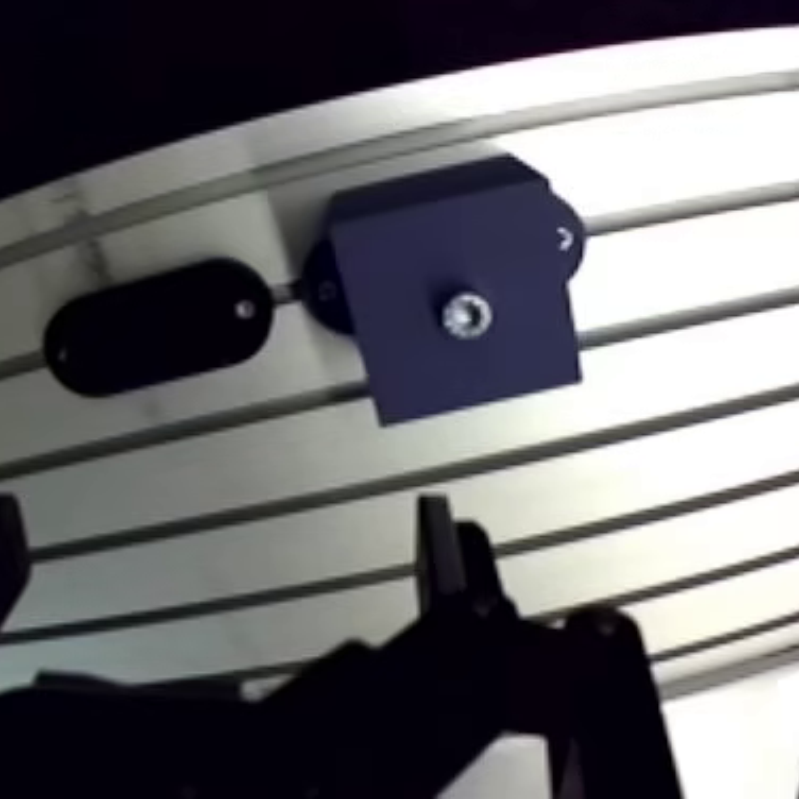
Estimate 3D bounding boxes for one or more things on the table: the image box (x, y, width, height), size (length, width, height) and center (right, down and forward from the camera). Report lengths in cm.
- dark blue box: [327, 157, 257, 268], [9.3, 7.7, 7.8], [2.8, -4.8, 29.8] cm

